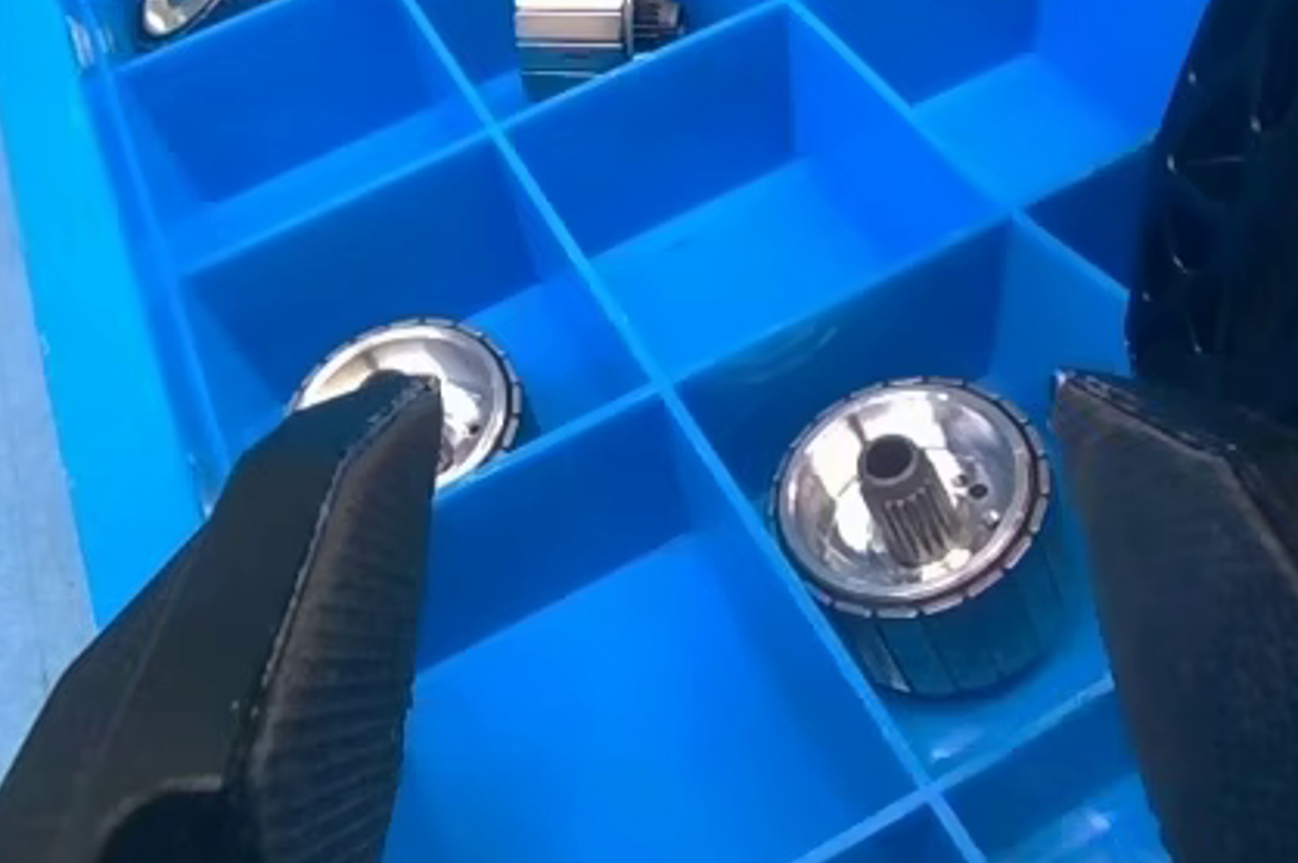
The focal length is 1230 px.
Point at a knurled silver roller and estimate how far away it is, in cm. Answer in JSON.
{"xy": [914, 526], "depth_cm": 14.3}
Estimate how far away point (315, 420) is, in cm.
9.0
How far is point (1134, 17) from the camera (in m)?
0.199
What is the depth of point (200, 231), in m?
0.231
